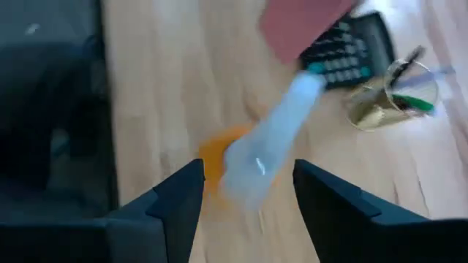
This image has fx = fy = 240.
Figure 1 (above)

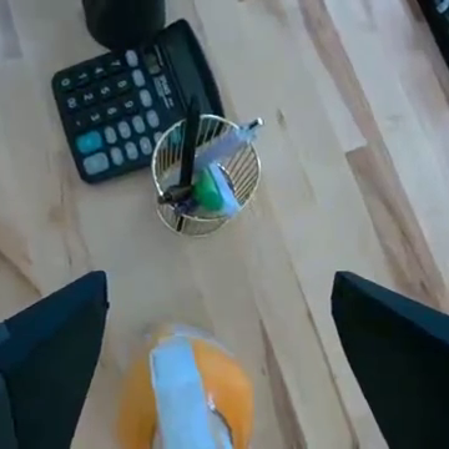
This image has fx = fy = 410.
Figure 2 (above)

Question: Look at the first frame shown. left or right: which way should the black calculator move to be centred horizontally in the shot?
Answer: Left

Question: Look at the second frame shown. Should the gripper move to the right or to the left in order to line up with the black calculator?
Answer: Left

